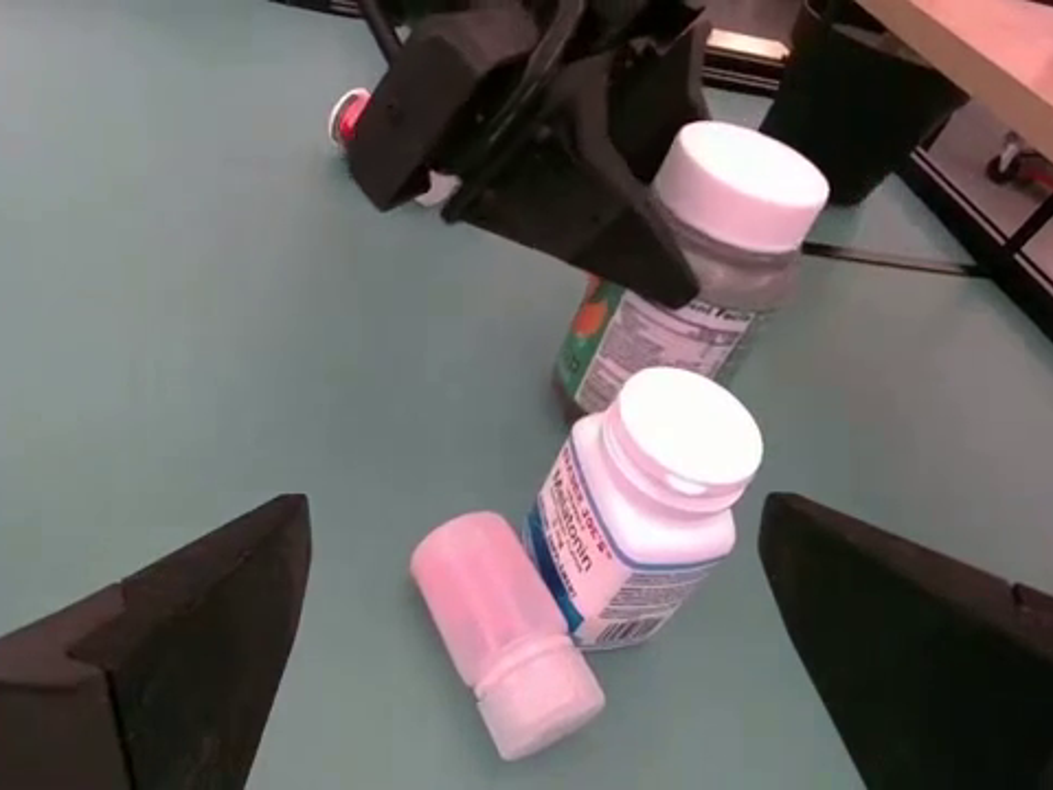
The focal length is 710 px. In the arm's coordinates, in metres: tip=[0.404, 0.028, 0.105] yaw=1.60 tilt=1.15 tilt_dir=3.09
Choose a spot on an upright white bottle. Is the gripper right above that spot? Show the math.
Upright white bottle: pixel (652, 516)
Going straight down, the gripper lands at: (426, 766)
Gap right in the picture ≈ 0.046 m
Gap up in the picture ≈ 0.040 m
Picture right, in the arm's axes = (cos(yaw), sin(yaw)) = (cos(1.60), sin(1.60)) = (-0.029, 1.000)
Picture up, in the arm's axes = (-sin(yaw), cos(yaw)) = (-1.000, -0.029)
Move = gap right · picture right + gap up · picture up = 0.046 · (-0.029, 1.000) + 0.040 · (-1.000, -0.029) = (-0.041, 0.045) m
Target = tip + move = (0.404, 0.028) + (-0.041, 0.045) = (0.363, 0.073) m
Length of the move = √((-0.041)² + 0.045²) = 0.061 m
Lined up (within 0.02 m)? 0.061 ≥ 0.02, so no
